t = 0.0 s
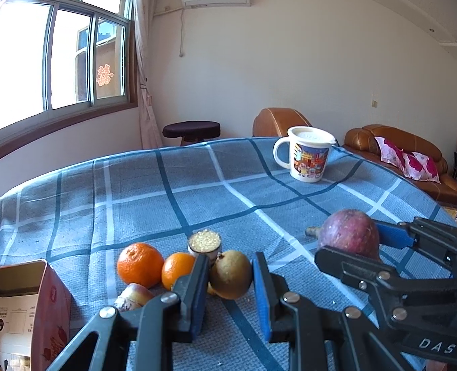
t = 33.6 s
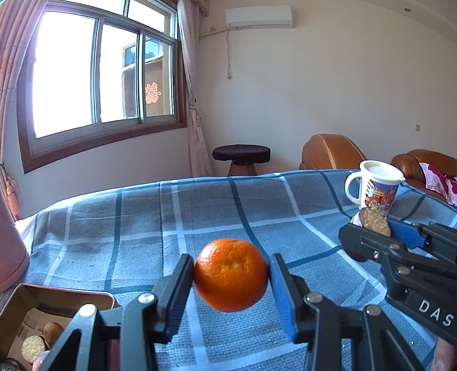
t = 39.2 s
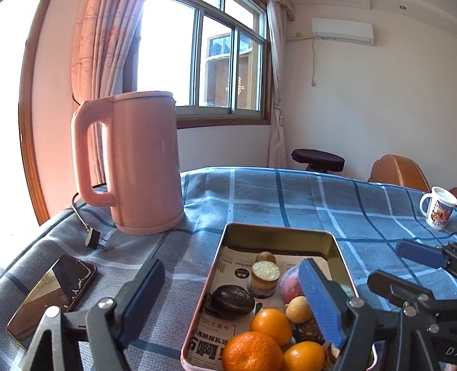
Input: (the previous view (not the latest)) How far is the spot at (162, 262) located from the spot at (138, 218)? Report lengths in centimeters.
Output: 9.9
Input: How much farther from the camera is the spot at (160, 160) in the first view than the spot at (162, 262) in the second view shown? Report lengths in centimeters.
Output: 12.6
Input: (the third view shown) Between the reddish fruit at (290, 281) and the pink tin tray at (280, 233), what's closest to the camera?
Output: reddish fruit
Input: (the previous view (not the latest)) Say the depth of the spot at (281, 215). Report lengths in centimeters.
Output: 35.0
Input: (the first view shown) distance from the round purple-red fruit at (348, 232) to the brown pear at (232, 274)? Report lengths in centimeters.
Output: 7.6
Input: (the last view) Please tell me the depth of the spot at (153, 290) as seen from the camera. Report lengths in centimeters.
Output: 9.3
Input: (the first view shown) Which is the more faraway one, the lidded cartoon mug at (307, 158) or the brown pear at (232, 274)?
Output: lidded cartoon mug
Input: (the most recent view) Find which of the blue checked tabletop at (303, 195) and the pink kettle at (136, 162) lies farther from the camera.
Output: blue checked tabletop
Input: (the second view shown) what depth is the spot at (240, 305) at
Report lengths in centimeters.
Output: 9.8
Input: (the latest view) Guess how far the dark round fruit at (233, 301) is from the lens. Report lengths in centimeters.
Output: 16.6
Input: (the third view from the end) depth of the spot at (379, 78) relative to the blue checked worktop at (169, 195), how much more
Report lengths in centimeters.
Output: 161.8
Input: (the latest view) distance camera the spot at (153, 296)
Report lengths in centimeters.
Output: 9.1
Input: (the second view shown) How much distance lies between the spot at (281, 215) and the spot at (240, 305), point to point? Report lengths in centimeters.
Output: 26.7
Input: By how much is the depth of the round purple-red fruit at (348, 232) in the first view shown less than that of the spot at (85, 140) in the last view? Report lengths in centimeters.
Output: 12.3
